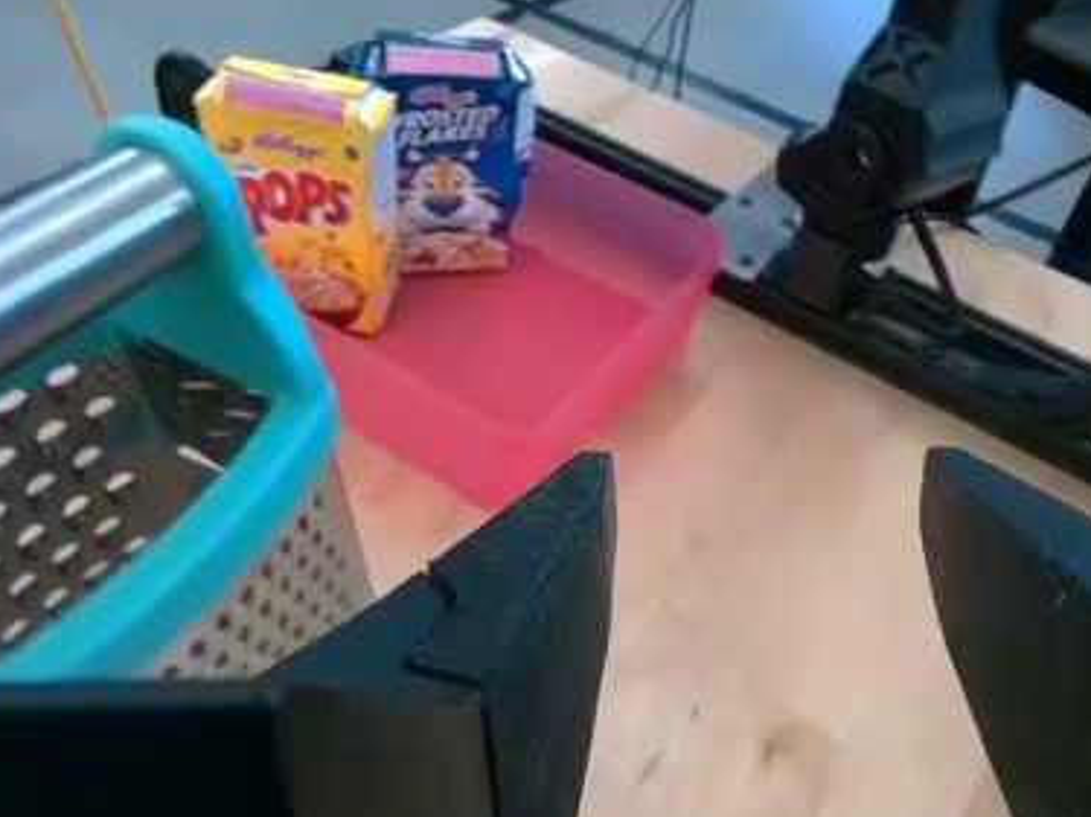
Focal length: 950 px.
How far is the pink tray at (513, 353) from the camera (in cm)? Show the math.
Real size ≈ 19.9 cm
Opposite edges: (376, 441), (672, 205)
Size in the image = √((672 - 376)² + (441 - 205)²) = 379 px
Depth = focal length · real size / size in the image = 950 · 19.9 / 379 = 49.9 cm
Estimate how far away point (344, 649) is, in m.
0.063
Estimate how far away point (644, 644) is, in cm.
38.0
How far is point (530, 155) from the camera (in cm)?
50.9
